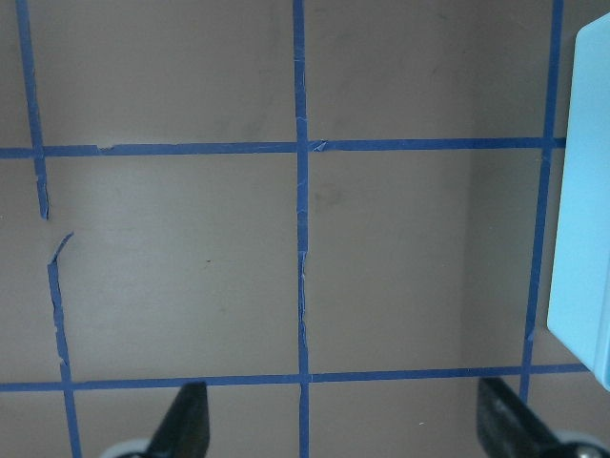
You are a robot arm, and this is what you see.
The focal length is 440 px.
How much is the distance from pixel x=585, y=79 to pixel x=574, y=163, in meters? ~0.075 meters
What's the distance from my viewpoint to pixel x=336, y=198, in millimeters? ~431 millimeters
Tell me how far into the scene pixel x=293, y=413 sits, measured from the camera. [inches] ~18.8 inches
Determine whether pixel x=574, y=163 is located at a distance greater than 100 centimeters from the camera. No
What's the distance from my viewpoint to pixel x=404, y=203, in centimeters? ~43.5 centimeters
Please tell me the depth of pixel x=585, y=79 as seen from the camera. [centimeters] ~39.5 centimeters
